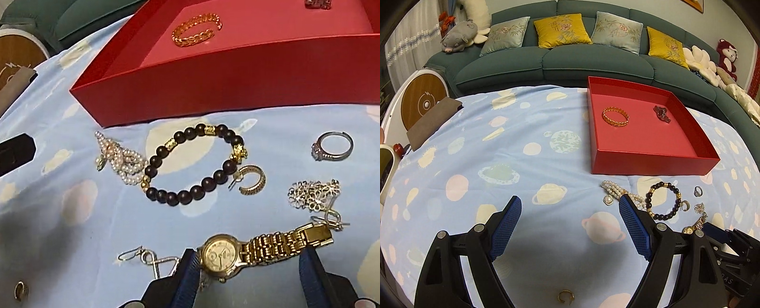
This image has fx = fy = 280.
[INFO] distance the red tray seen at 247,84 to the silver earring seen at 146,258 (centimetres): 11.8
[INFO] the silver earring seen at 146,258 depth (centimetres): 15.1
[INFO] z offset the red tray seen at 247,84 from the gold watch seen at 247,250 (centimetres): 4.2
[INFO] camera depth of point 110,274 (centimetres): 15.6
